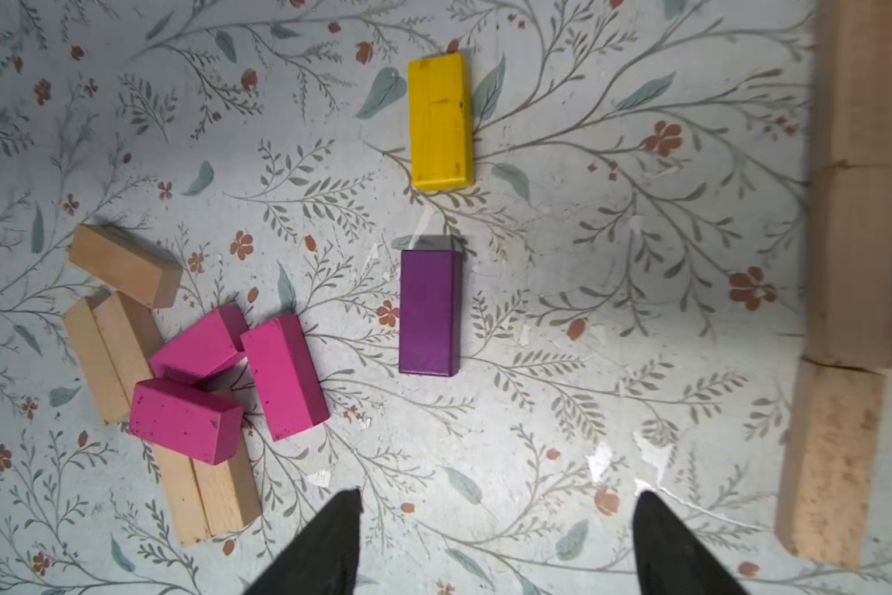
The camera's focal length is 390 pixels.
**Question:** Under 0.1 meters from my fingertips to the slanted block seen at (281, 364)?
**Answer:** no

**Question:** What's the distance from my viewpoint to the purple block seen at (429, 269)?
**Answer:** 0.200 meters

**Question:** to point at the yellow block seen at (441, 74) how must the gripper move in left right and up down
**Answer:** left 0.031 meters, up 0.090 meters

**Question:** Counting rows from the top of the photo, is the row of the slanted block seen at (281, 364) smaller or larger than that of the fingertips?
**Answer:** smaller

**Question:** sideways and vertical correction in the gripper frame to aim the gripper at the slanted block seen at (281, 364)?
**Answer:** left 0.122 meters, down 0.044 meters

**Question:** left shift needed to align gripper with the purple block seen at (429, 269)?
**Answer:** yes

